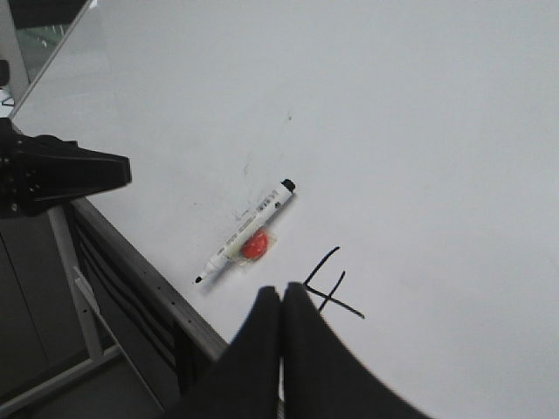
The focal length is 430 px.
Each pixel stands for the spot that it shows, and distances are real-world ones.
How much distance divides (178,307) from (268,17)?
36.0 cm

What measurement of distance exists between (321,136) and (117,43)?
49.5 centimetres

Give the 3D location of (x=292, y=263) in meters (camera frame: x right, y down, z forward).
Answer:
(0.008, 0.056, 0.383)

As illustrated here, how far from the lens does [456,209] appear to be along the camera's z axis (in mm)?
321

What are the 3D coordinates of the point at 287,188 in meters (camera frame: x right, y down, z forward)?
(0.005, -0.011, 0.400)

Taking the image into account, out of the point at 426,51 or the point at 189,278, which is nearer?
the point at 426,51

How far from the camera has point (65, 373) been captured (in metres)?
1.298

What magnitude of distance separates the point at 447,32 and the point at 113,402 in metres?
1.343

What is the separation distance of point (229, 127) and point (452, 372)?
34.1cm

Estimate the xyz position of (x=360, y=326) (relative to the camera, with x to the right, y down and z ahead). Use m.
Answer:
(0.059, 0.096, 0.326)

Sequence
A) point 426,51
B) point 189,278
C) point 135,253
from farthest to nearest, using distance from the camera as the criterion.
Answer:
point 135,253, point 189,278, point 426,51

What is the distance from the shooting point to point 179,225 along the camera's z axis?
48.3cm

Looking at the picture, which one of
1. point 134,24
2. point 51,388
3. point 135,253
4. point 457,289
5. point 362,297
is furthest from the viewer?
point 51,388

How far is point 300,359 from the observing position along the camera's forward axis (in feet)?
0.250

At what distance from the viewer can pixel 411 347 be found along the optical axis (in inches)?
11.82

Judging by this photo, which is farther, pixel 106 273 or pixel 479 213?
pixel 106 273

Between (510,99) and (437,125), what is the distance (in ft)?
0.180

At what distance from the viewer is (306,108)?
0.444m

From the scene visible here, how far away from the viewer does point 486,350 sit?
0.276 meters

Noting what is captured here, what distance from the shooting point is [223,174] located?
1.563ft

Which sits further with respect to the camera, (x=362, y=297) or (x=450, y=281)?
(x=362, y=297)

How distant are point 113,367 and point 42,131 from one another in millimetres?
905

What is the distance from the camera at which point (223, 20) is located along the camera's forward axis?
1.917ft
